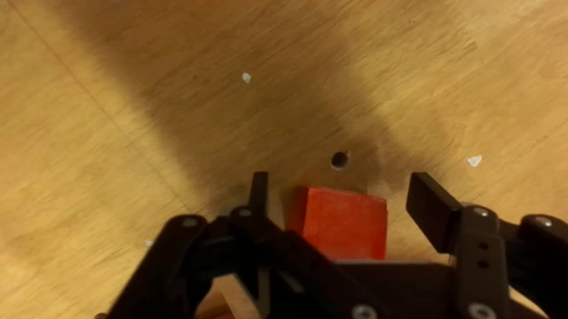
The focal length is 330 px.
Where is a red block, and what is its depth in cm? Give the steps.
Location: (338, 217)
Opposite edges: (289, 218), (386, 231)
Apparent span = √((386 − 289)² + (231 − 218)²) = 98 px
Actual span ≈ 4.7 cm
Depth = focal length × actual span ÷ apparent span = 330 × 4.7 ÷ 98 = 15.8 cm
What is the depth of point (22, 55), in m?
0.146
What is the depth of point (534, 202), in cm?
19.1
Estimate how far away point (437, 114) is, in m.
0.172
